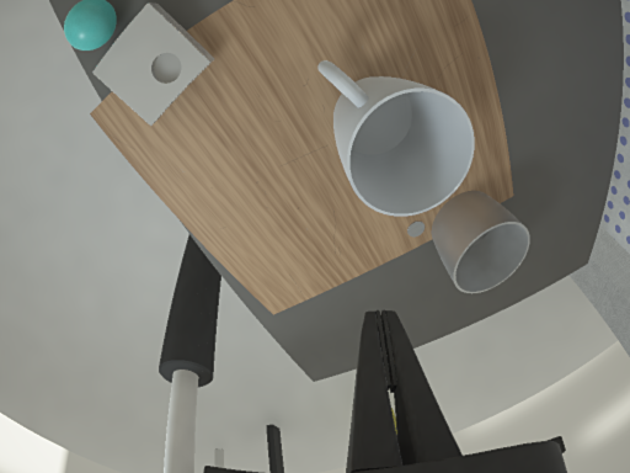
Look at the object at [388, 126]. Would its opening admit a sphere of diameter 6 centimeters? yes
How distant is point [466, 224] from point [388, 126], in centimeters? 12 centimeters
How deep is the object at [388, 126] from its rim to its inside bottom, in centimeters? 9 centimeters
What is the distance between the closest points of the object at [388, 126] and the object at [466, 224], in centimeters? 8 centimeters
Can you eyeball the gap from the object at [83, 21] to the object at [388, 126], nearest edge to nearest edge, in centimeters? 16 centimeters
